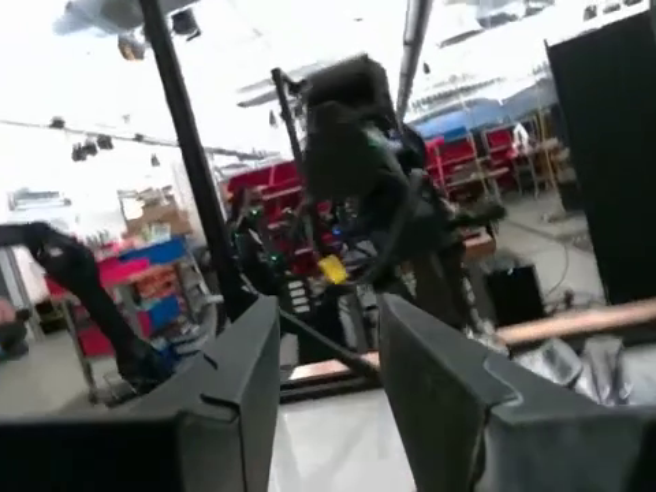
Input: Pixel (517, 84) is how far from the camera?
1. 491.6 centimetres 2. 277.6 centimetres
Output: 1. 491.6 centimetres
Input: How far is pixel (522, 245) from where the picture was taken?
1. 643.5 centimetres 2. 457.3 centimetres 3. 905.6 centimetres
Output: 2. 457.3 centimetres
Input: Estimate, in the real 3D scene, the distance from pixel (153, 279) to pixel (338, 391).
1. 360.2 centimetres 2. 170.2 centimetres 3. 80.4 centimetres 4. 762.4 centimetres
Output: 1. 360.2 centimetres
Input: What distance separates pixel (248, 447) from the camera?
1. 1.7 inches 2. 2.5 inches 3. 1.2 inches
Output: 2. 2.5 inches
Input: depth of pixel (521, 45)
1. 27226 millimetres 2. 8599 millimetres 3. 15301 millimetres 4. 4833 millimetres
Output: 4. 4833 millimetres
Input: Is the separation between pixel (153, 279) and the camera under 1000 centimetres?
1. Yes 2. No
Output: 1. Yes
